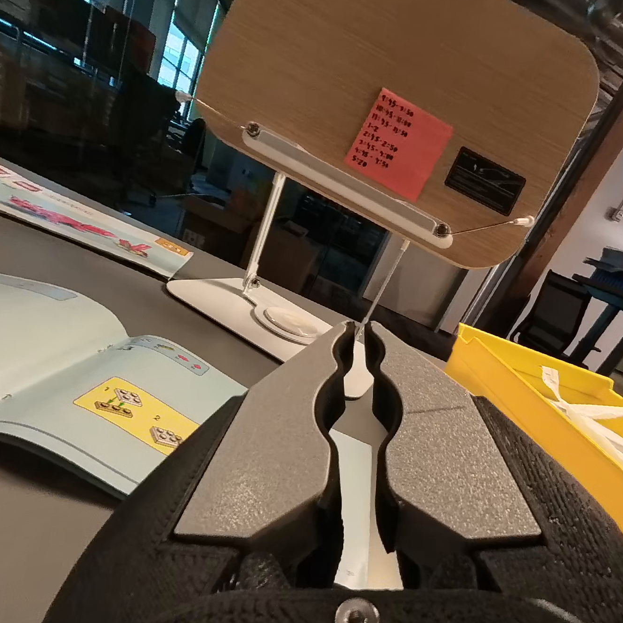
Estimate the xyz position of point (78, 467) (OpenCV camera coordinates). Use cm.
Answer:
(-9.4, 6.6, 16.5)

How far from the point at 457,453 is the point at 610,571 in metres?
0.031

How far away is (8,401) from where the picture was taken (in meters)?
0.195

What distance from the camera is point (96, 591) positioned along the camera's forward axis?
0.187 feet

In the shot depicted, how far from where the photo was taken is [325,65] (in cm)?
38.6

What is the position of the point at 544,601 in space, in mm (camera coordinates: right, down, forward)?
(34, 42, 46)

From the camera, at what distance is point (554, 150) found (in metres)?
0.356

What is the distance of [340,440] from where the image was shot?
271 millimetres

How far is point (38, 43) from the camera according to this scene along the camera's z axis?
3.508 meters

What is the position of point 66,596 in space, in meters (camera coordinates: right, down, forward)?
(-0.036, 0.043, 0.057)

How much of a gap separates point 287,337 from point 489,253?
0.718ft

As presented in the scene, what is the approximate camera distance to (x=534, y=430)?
22.2cm

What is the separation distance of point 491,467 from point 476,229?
315mm

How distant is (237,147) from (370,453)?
305mm

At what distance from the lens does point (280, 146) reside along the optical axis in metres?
0.366

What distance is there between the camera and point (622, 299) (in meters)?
1.855
